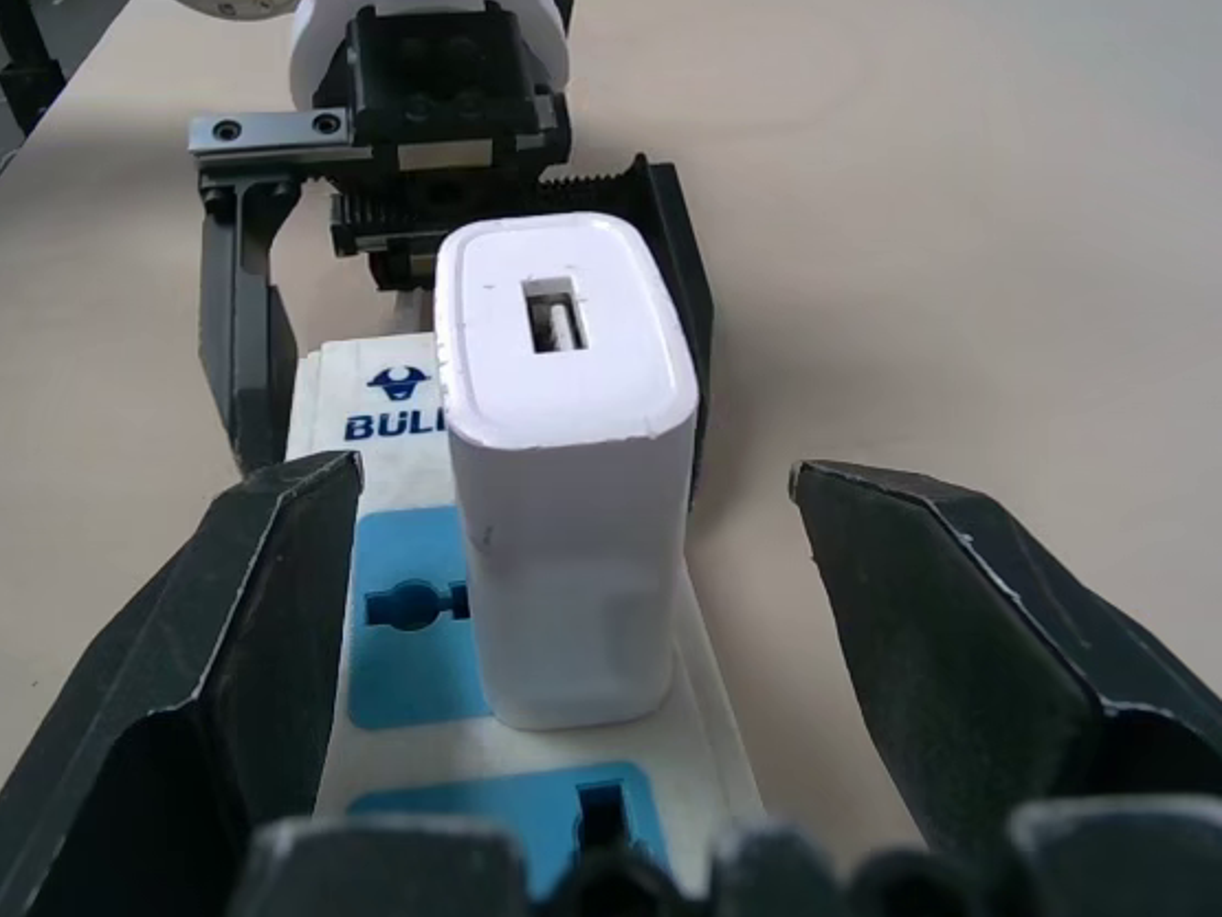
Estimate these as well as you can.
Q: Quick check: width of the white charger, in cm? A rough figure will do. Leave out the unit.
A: 2
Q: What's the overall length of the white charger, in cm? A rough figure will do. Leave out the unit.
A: 6
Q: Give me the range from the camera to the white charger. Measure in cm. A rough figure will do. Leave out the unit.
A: 8
